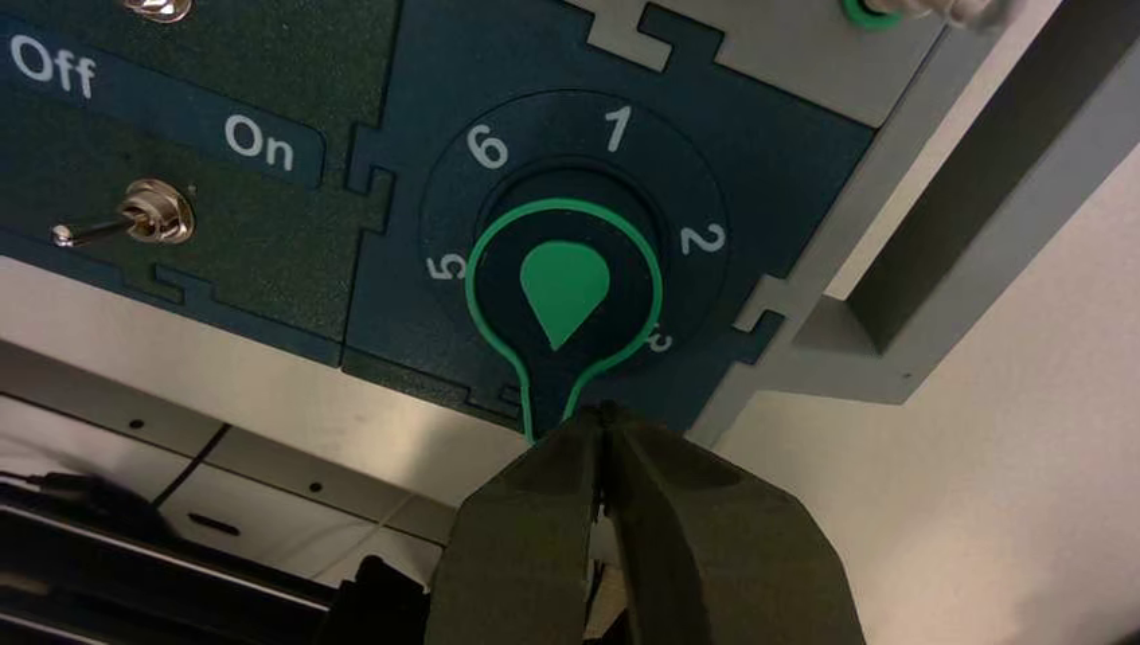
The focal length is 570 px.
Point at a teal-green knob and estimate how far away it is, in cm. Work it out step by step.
Pixel: (565, 289)
Edges: (486, 341), (657, 262)
Size in the image = sqrt((657 - 486)^2 + (341 - 262)^2) = 188 px
Physical size ≈ 4.1 cm
Distance from the camera = focal length * physical size / size in the image = 570 * 4.1 / 188 = 12.4 cm
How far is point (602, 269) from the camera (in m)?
0.113
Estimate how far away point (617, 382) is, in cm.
15.2
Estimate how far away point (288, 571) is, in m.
0.471
